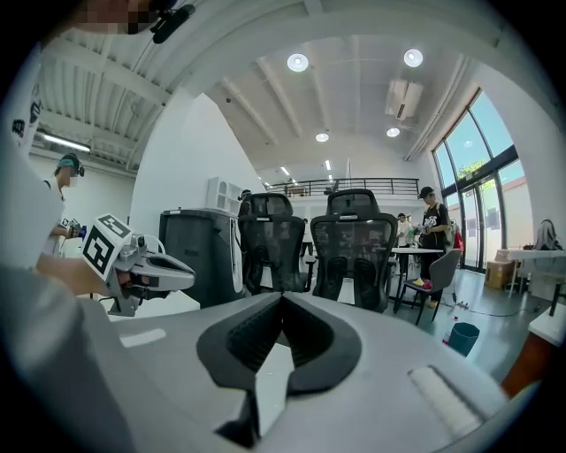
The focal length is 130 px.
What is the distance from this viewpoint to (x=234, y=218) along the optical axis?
4.013 ft

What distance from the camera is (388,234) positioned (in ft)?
1.967

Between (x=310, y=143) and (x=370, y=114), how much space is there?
2.684m

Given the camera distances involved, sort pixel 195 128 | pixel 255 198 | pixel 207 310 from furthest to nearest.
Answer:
pixel 195 128
pixel 255 198
pixel 207 310

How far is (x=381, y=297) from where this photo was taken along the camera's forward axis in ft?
2.043

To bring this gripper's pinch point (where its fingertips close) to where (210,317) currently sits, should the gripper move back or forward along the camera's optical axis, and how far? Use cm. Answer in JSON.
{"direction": "back", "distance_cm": 4.6}

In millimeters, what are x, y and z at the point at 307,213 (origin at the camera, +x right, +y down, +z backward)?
(1012, -518, -5477)

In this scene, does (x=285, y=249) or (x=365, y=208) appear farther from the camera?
(x=285, y=249)

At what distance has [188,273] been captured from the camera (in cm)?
19.6

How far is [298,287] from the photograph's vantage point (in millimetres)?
938

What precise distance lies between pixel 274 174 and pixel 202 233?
596.2cm

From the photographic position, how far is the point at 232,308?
0.077m

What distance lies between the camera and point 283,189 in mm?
6179

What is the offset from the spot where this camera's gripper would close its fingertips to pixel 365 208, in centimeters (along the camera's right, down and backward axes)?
(46.7, -15.2, -56.2)

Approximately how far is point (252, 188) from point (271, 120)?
3.342 meters

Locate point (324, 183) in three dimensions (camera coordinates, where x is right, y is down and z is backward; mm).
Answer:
(1791, -1857, -5520)

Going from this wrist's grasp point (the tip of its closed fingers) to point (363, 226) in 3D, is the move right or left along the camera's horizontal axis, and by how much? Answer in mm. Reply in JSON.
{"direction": "right", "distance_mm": 449}

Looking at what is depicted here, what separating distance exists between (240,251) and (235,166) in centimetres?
243.4

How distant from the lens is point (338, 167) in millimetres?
5271

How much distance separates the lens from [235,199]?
269.6 centimetres

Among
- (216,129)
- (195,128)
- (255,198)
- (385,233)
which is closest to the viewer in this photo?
(385,233)

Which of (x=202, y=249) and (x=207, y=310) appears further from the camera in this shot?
(x=202, y=249)

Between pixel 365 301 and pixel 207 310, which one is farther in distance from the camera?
pixel 365 301

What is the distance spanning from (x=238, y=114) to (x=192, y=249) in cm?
553.8

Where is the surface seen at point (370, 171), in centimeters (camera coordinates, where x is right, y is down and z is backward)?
(366.0, -228.8, -472.5)

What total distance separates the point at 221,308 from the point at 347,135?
265.30 inches

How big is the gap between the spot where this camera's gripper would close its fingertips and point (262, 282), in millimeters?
922
